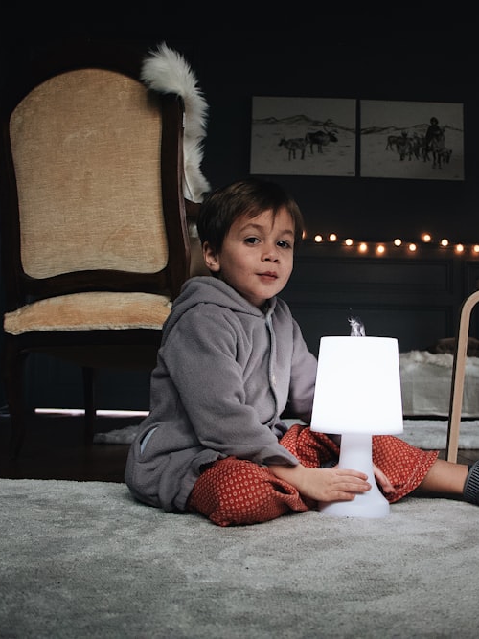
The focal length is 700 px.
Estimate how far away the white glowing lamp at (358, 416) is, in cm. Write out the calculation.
Edge pixels: (356, 336), (356, 518)
Physical size ≈ 30.4 cm
Size in pixels = 518 - 336 = 182 px
Distance from the camera = focal length × physical size / size in pixels = 700 × 30.4 / 182 = 116.9 cm
